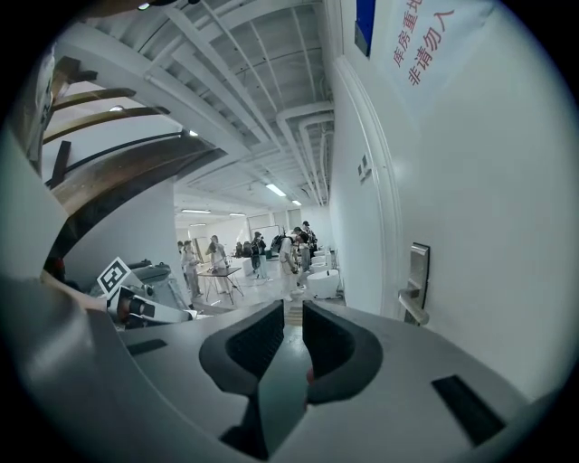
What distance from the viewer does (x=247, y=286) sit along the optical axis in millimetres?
3708

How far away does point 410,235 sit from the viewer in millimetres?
322

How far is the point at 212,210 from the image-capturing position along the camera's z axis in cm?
379.3

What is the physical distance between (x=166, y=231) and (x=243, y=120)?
2095 millimetres

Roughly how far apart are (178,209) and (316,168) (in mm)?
3962

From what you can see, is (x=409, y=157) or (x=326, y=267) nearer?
(x=409, y=157)

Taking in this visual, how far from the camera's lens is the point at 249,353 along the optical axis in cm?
6.1

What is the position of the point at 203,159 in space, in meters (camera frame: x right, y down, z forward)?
(-1.368, -1.121, 1.752)

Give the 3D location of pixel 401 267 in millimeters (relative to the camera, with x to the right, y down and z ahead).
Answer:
(362, 116, 376)

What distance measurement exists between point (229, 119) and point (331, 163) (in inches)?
64.04

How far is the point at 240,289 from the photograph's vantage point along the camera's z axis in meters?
3.468

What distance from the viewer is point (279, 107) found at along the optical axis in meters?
0.986

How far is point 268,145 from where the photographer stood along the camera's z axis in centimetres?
162.7

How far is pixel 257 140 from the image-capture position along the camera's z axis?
1.604 metres

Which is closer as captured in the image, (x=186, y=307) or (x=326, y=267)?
(x=186, y=307)

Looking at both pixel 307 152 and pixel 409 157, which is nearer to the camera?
pixel 409 157

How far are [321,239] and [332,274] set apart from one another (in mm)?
1999

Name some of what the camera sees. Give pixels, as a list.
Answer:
- handle (412, 307)
